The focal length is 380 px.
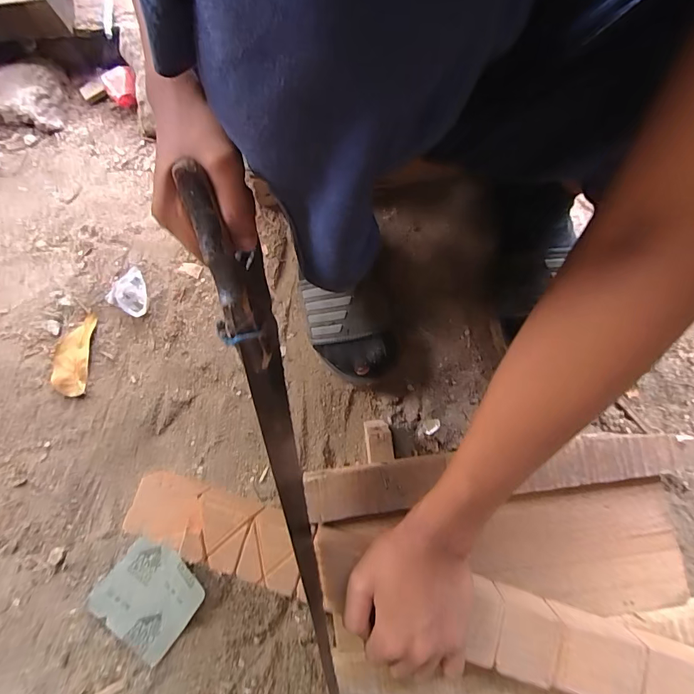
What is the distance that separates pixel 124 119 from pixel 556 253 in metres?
0.632

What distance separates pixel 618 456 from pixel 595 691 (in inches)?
7.24

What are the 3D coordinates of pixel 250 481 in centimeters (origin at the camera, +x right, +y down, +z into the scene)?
(-12.2, 17.1, 48.3)

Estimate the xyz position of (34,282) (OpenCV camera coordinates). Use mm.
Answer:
(-427, -88, 519)

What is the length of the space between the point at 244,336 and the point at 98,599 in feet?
1.412

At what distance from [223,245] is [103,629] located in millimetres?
497

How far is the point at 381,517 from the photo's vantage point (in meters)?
0.349

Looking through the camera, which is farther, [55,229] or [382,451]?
[55,229]

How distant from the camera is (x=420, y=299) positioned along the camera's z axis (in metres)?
0.507

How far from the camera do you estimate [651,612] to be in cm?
34.4

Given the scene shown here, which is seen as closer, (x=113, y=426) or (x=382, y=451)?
(x=382, y=451)

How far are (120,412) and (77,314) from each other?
0.143 metres

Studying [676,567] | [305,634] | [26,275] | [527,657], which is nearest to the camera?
[527,657]

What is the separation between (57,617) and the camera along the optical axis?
0.458 metres

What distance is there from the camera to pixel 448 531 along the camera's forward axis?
0.277 m

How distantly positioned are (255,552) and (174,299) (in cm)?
33.8

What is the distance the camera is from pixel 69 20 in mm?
516

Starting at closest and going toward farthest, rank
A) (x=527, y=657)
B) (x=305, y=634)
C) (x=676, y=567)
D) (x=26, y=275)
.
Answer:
(x=527, y=657) < (x=676, y=567) < (x=305, y=634) < (x=26, y=275)

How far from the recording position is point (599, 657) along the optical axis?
0.294m

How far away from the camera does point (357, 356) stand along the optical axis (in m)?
0.442

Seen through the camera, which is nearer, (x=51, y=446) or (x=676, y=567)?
(x=676, y=567)

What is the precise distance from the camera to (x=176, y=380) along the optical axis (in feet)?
1.630

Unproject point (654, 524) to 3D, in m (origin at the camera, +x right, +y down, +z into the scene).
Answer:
(0.290, 0.168, 0.359)
